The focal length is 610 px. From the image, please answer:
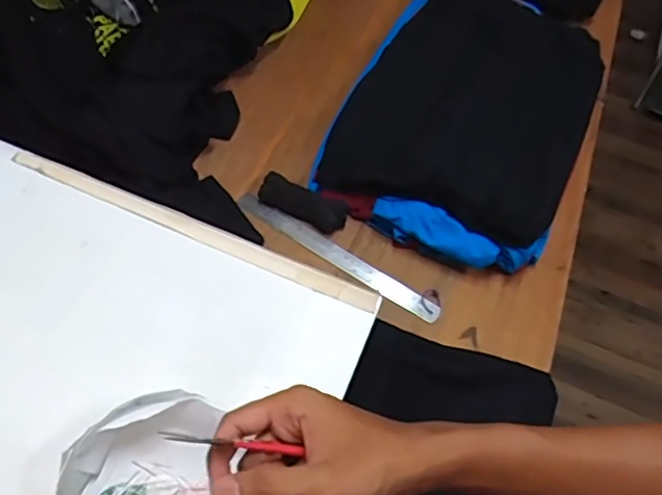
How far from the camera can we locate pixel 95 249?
24.91 inches

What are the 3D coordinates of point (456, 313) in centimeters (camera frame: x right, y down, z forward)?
(16.9, 8.9, 82.4)

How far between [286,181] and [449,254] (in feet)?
0.83

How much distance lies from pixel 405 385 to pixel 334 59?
24.12 inches

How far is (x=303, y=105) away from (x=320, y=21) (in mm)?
191

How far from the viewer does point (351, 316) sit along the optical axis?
0.62m

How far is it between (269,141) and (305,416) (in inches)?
25.97

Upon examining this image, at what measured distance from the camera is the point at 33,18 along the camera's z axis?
2.826ft

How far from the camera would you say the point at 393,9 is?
46.70 inches

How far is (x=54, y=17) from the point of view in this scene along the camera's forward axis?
87.5 centimetres

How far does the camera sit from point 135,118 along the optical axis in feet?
2.81

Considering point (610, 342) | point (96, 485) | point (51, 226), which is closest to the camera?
point (96, 485)

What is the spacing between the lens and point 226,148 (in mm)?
938

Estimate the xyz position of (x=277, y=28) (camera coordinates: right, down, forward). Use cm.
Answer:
(-9.2, -37.7, 105.7)

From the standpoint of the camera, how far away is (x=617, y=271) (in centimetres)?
182.7

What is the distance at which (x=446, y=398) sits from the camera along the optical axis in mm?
702

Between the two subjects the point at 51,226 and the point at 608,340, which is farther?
the point at 608,340

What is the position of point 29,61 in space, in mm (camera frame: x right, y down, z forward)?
(-405, -250, 828)

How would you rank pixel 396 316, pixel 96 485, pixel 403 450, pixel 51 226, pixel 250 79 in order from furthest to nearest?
1. pixel 250 79
2. pixel 396 316
3. pixel 51 226
4. pixel 96 485
5. pixel 403 450

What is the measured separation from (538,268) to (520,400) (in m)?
0.22

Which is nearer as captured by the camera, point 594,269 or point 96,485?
point 96,485

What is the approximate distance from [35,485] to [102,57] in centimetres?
59.5

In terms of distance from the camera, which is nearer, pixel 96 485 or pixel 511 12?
pixel 96 485
